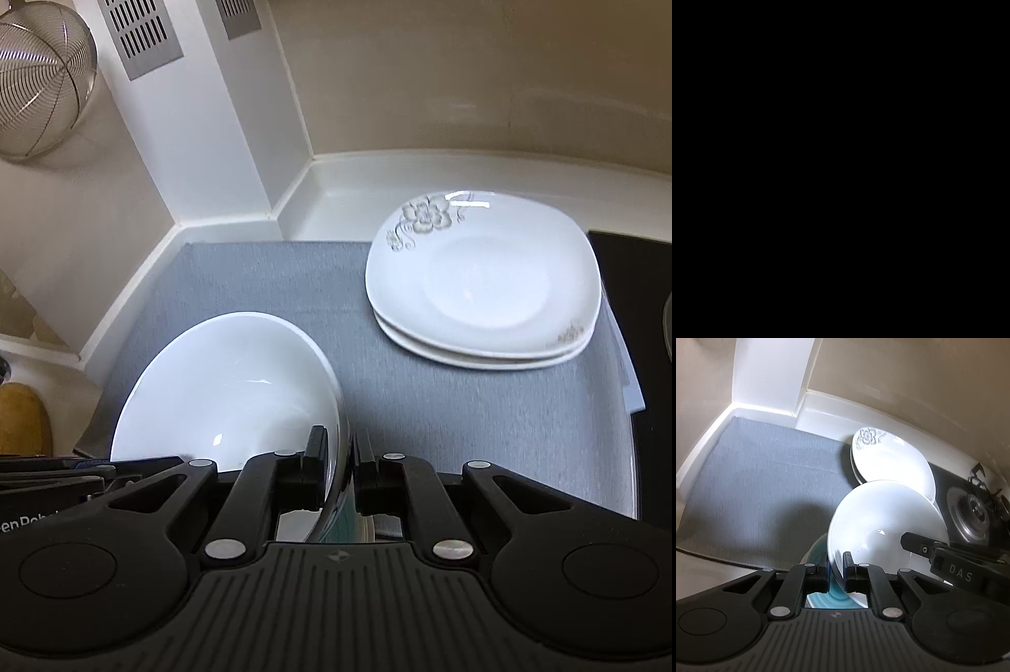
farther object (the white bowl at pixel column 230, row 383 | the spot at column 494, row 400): spot at column 494, row 400
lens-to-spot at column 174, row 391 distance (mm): 164
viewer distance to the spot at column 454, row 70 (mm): 371
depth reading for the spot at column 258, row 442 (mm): 172
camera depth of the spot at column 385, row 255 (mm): 360
